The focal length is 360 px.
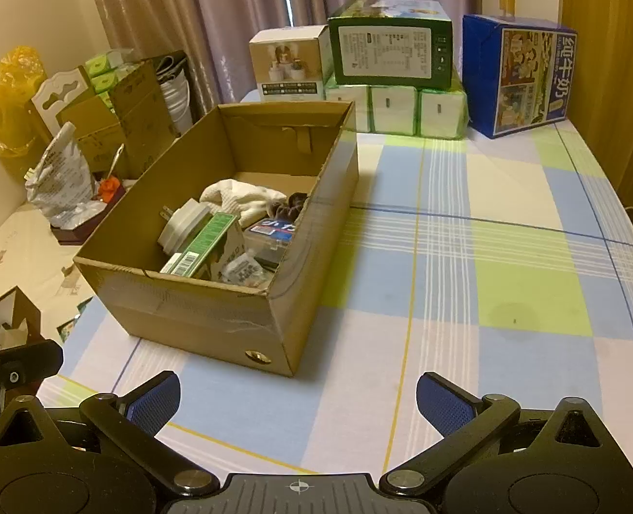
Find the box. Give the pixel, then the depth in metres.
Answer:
(222, 314), 0.278 metres

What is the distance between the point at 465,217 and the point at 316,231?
24.8cm

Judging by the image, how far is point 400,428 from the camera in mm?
289

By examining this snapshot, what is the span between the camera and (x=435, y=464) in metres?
0.059

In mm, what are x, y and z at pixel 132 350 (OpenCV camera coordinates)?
(-212, 105, 370)

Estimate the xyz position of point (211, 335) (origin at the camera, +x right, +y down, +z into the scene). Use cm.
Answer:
(-9.5, 7.0, 31.3)

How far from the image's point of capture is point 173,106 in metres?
1.486

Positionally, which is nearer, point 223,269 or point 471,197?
point 223,269

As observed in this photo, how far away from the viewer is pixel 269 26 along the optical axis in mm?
1431

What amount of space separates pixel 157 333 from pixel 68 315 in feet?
2.111

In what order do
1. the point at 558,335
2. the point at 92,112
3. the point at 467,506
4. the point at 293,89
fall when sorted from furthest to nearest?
the point at 92,112 > the point at 293,89 > the point at 558,335 > the point at 467,506

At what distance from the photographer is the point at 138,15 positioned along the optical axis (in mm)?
1433

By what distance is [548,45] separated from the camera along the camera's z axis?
0.504m

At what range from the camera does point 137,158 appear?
119.5 cm

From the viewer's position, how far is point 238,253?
449 millimetres

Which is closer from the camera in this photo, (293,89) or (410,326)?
(410,326)

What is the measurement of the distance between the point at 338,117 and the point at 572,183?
0.418 meters

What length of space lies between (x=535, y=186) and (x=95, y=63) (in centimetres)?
159.7
